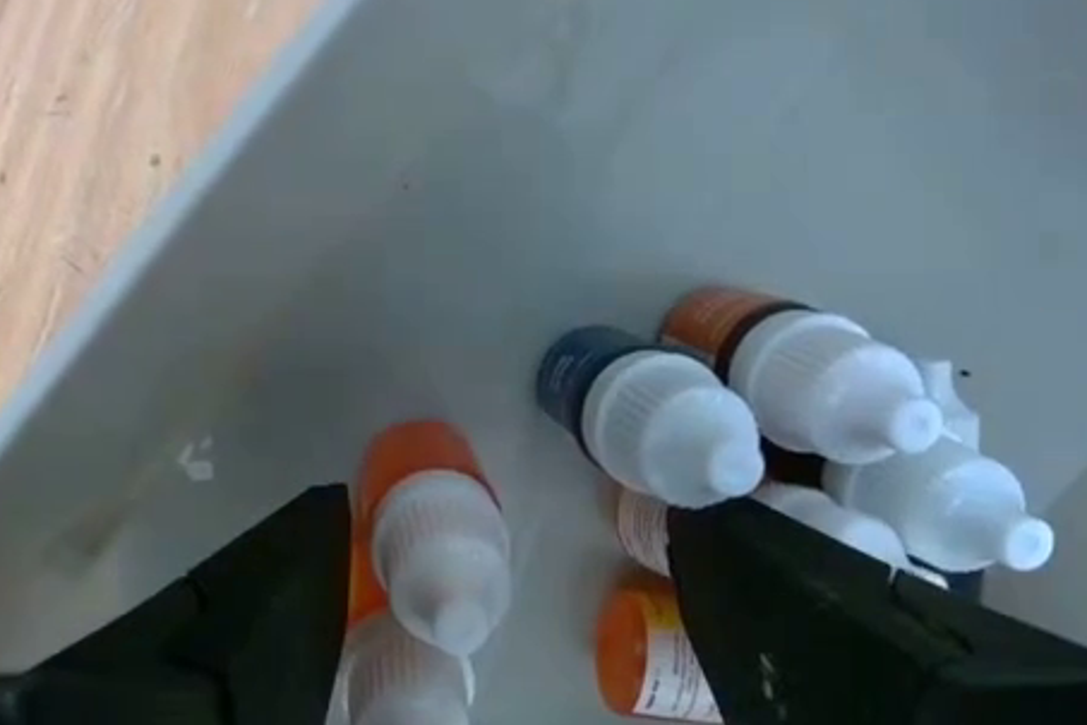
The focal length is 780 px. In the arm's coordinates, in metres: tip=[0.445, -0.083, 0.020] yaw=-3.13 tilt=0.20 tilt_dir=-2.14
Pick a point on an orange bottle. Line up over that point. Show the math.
Orange bottle: pixel (423, 534)
Where the gripper would land: (503, 498)
Gap right in the image ≈ -0.013 m
Gap up in the image ≈ 0.002 m
Image right, in the arm's axes = (cos(yaw), sin(yaw)) = (cos(-3.13), sin(-3.13)) = (-1.000, -0.012)
Image up, in the arm's axes = (-sin(yaw), cos(yaw)) = (0.012, -1.000)
Move = gap right × image right + gap up × image up = -0.013 × (-1.000, -0.012) + 0.002 × (0.012, -1.000) = (0.013, -0.002) m
Goal = tip + move = (0.445, -0.083) + (0.013, -0.002) = (0.458, -0.085) m
Distance to move = √(0.013² + (-0.002)²) = 0.013 m
Lined up before the move (within 0.02 m)? 0.013 < 0.02, so yes
